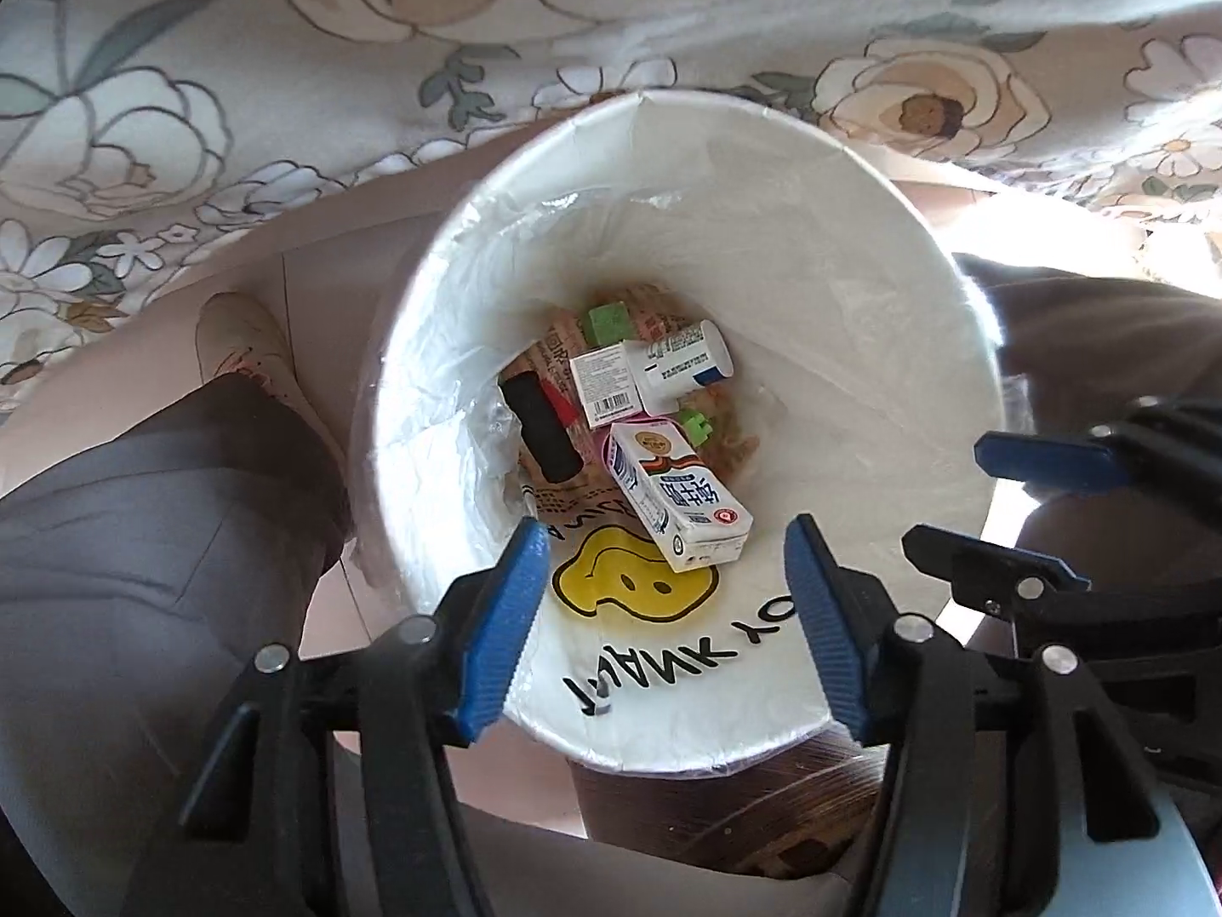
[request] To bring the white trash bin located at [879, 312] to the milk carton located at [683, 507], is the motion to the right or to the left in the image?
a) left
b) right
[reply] a) left
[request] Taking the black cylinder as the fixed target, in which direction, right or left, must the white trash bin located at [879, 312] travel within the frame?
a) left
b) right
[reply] a) left
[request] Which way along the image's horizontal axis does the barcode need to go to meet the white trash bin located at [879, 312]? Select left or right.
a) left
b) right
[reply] b) right
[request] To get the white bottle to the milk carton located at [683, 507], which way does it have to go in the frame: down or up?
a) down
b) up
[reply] a) down
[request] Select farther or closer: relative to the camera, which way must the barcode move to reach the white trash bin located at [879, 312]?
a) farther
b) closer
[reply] b) closer
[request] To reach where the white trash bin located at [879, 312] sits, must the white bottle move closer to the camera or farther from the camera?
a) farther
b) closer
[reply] b) closer
